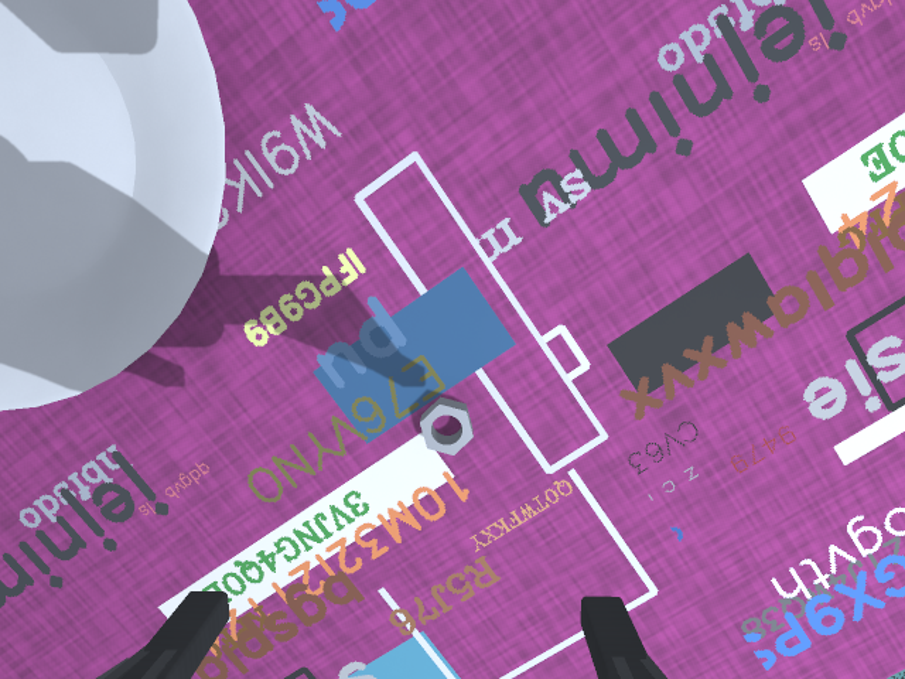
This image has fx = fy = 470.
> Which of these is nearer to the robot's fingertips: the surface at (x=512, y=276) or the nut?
Of the nut and the surface at (x=512, y=276), the fingertips are closer to the nut.
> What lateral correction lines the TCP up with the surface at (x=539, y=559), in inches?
Measured sideways from the fingers, the position of the surface at (x=539, y=559) is 1.9 inches to the right.
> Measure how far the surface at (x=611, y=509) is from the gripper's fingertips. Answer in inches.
The straight-line distance between the gripper tips and the surface at (x=611, y=509) is 4.9 inches.
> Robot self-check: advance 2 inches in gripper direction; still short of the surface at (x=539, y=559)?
yes
